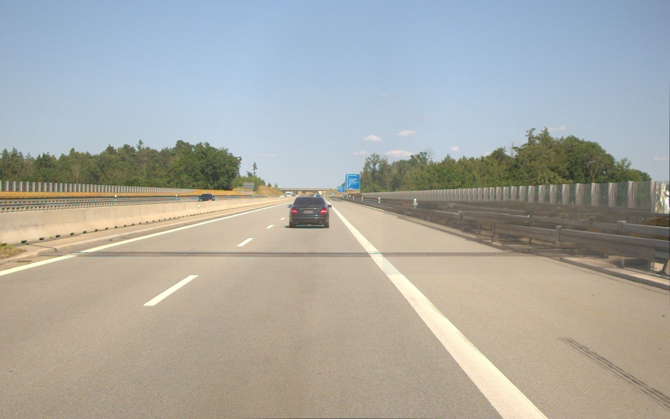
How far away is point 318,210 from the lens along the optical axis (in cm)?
5017

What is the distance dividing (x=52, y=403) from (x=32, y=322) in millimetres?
5643

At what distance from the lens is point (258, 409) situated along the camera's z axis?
28.0 ft

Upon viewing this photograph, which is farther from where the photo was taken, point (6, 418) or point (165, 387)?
point (165, 387)

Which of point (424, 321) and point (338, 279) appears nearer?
point (424, 321)

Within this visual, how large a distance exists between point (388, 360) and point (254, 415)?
2.92 m

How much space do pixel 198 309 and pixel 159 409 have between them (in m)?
7.13

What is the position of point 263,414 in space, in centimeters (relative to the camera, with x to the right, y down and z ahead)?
(-47, 143, 822)

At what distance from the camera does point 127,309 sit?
51.1 feet

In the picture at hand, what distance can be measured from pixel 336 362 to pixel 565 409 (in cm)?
285

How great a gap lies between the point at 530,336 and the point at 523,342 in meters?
0.42

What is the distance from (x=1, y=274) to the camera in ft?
72.0

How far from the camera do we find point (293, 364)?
35.3 ft

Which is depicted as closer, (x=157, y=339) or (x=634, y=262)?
(x=157, y=339)

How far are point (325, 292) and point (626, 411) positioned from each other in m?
9.99

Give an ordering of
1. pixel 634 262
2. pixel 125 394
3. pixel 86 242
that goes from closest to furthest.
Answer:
pixel 125 394 < pixel 634 262 < pixel 86 242

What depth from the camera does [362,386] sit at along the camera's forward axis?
9550 millimetres

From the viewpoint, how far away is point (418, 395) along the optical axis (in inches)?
359

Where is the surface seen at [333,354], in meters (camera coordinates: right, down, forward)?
(0.01, 1.40, 11.29)

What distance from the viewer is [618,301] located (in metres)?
16.9

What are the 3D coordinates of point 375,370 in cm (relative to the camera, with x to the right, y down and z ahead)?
(37, 141, 1028)

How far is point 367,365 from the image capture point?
35.4 ft

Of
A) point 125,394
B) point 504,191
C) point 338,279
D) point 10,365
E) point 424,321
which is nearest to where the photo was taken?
point 125,394
